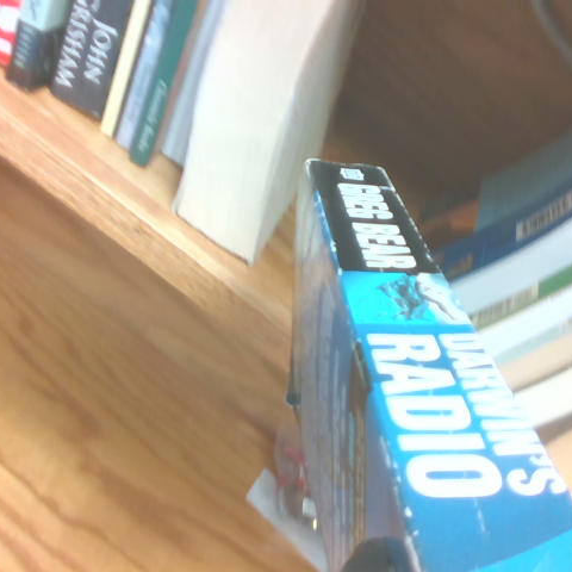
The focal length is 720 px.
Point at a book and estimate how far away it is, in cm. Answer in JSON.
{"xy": [95, 24], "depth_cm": 32.1}
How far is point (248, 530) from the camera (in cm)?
69.0
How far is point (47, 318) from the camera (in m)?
0.71
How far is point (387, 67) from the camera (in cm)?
59.3
